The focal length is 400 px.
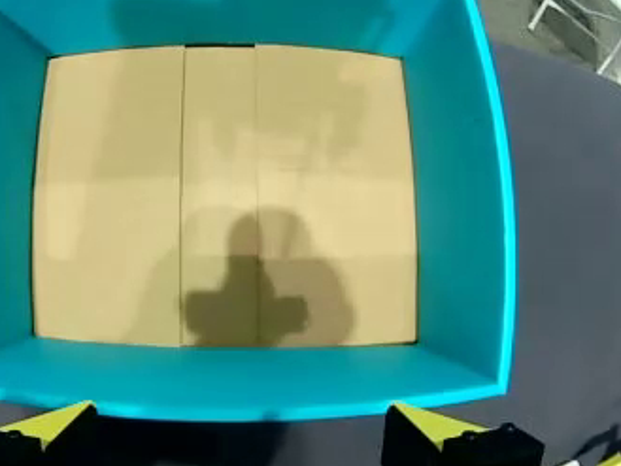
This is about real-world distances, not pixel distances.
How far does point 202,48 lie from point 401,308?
30.2 cm

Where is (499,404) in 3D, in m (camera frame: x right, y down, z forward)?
(0.215, 0.181, 0.376)

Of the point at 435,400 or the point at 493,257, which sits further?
the point at 493,257

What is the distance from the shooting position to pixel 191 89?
0.334 meters

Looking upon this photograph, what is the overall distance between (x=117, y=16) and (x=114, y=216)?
17.7 centimetres

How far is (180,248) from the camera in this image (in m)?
0.325

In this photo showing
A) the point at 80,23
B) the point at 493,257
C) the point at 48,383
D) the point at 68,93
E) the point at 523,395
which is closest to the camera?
the point at 48,383

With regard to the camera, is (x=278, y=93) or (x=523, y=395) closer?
(x=278, y=93)

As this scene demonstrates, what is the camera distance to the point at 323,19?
308 mm

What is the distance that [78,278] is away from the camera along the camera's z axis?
30.7 cm

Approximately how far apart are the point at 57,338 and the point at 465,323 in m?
0.345

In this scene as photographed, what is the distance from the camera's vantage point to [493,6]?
131.2 centimetres

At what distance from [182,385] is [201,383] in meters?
0.013

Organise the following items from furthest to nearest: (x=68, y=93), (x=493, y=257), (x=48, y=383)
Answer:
(x=68, y=93) → (x=493, y=257) → (x=48, y=383)

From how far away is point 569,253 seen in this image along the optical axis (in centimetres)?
40.2

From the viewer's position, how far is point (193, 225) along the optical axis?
0.328 metres

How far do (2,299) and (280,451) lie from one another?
0.283 meters

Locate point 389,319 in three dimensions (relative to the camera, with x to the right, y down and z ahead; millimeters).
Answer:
(73, 77, 351)

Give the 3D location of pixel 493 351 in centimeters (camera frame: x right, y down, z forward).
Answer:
(12.2, 7.4, 23.4)

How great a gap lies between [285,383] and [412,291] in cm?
16.6

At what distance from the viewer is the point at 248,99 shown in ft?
1.123

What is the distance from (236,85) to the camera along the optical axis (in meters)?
0.341

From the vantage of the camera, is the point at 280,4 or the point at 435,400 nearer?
the point at 435,400
